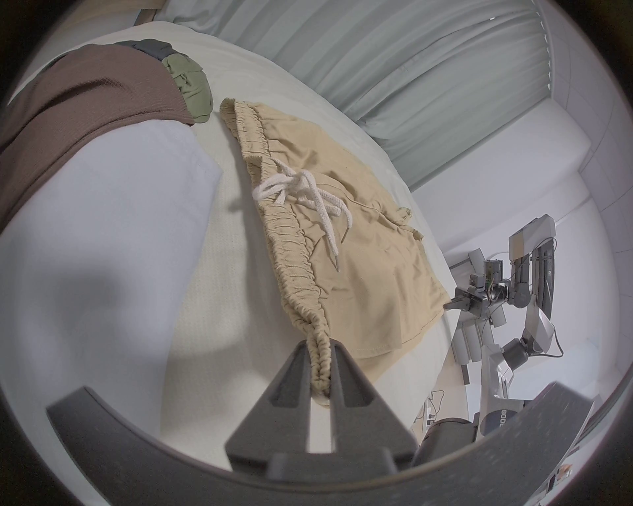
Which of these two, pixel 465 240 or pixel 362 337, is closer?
pixel 362 337

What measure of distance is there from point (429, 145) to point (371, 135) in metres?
0.700

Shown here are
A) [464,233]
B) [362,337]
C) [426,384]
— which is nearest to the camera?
[362,337]

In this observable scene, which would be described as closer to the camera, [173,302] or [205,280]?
[173,302]

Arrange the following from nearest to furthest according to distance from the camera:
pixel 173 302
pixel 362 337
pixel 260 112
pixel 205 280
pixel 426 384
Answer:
pixel 173 302
pixel 205 280
pixel 362 337
pixel 260 112
pixel 426 384

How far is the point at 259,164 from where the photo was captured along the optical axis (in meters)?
0.147

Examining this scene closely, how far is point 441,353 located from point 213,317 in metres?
0.485

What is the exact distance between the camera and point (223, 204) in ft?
0.426

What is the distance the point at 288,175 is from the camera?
15.0 cm

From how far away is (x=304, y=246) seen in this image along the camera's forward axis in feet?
0.432

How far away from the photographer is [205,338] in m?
0.083

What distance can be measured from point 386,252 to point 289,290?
211 millimetres

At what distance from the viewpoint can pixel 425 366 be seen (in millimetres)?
239

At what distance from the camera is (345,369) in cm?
6.4

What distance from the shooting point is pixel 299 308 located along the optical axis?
9.6 centimetres

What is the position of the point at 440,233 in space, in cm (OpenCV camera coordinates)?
(159.3, -25.2, 187.9)

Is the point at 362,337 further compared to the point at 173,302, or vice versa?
the point at 362,337

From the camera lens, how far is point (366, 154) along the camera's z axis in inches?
24.58

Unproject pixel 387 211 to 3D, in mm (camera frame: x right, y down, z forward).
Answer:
(141, -83, 316)

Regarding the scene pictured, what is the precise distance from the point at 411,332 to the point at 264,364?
0.745ft

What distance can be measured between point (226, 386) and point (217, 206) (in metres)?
0.129

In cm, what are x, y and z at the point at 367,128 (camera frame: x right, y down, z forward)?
(41.2, -101.3, 116.5)

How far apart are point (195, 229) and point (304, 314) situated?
0.280ft
